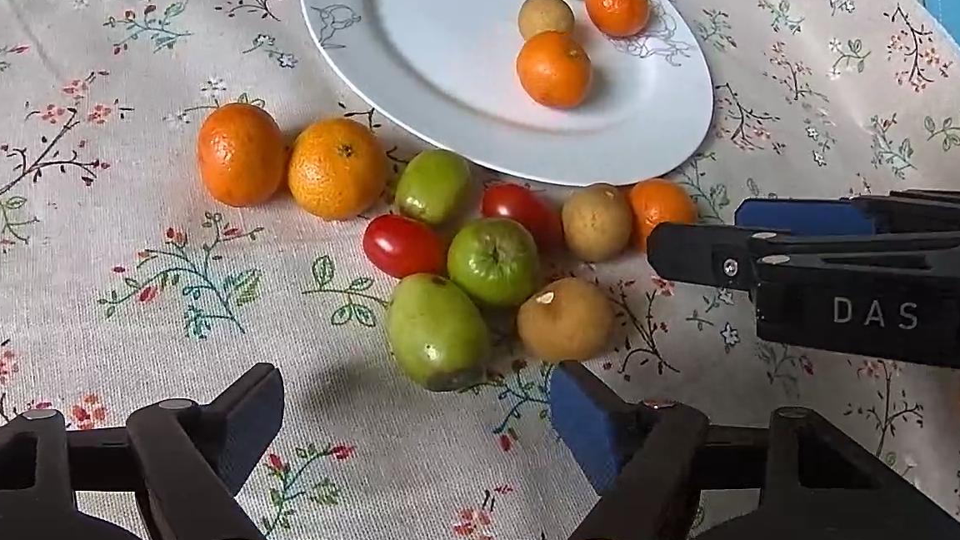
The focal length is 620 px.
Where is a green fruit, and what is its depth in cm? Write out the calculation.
Position in the image: (438, 335)
Edges: (407, 276), (463, 387)
Size in the image = sqrt((463 - 407)**2 + (387 - 276)**2) = 124 px
Physical size ~ 3.6 cm
Distance = focal length * physical size / size in the image = 620 * 3.6 / 124 = 18.0 cm
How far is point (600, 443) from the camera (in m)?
0.10
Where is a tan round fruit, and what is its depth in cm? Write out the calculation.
Position in the image: (595, 215)
Edges: (592, 185), (604, 260)
Size in the image = sqrt((604 - 592)**2 + (260 - 185)**2) = 76 px
Physical size ~ 2.7 cm
Distance = focal length * physical size / size in the image = 620 * 2.7 / 76 = 22.0 cm
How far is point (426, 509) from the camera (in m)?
0.16
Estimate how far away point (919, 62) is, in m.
0.28
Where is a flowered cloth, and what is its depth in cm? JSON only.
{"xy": [7, 237], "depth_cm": 17.9}
